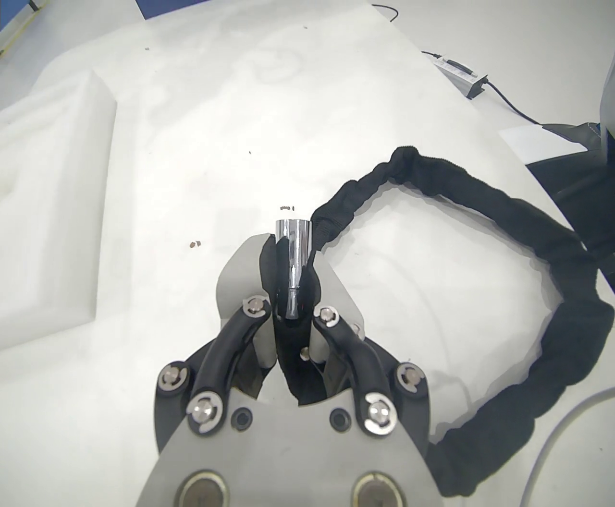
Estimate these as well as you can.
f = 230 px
> Of the two, the chrome lock cylinder seen at (x=293, y=240) and the spot at (x=417, y=21), which is closest to the camera?
chrome lock cylinder seen at (x=293, y=240)
> From this vantage point, how far off is the spot at (x=517, y=67)? [millimetres] Leave out the unit.
1150
> Tell me which of the spot at (x=288, y=28) and the spot at (x=90, y=276) is more distant from the lens.
spot at (x=288, y=28)
> please estimate depth for the spot at (x=218, y=170)
[millimetres] Leave out the unit.
216
> Please tell me whether the spot at (x=485, y=155) or the spot at (x=397, y=106) is farther from the camera.
spot at (x=397, y=106)
